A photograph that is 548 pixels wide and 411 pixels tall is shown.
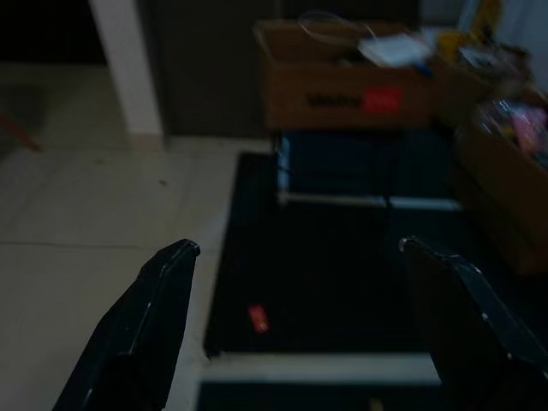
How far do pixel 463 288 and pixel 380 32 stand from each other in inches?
43.41

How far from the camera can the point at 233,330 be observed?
89.2 centimetres

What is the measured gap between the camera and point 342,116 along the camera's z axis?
88.0 centimetres

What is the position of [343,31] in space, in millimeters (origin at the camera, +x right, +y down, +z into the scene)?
(189, -500, 999)

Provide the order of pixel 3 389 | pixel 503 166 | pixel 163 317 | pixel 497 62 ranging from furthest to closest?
pixel 497 62 → pixel 503 166 → pixel 3 389 → pixel 163 317

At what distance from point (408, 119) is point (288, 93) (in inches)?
12.93

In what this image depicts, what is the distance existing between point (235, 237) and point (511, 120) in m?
0.886

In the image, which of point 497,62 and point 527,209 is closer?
point 527,209

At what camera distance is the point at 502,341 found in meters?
0.064

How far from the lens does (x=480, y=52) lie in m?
1.436

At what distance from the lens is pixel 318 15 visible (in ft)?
3.370

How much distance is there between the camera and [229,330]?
892mm

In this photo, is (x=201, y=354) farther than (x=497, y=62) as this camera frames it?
No

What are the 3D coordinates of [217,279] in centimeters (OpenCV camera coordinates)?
(-17.7, 21.7, 100.6)

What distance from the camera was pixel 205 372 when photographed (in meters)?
0.815

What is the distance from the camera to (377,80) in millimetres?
819

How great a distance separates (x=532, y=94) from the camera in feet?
4.212

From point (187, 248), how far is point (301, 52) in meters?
1.023

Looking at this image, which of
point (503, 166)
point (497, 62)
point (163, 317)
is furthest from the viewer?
point (497, 62)

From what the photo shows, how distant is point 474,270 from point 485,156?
3.813 ft

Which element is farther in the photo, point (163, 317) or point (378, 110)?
point (378, 110)

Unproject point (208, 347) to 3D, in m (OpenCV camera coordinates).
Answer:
(-0.172, 0.353, 0.857)

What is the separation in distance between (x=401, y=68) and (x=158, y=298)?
86.3 cm
